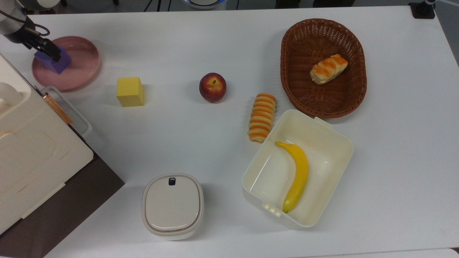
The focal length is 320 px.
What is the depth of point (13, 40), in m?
0.79
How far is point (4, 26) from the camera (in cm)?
72.4
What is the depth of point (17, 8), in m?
0.73
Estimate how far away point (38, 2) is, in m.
0.66
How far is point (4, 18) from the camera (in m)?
0.71
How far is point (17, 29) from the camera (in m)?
0.77
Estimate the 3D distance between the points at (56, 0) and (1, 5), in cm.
12.0
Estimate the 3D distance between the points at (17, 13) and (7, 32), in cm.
5.0
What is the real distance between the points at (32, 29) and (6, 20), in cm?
8.5
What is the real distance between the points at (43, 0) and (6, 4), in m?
0.11
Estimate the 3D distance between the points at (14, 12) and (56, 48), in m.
0.15
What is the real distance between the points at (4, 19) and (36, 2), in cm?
11.9
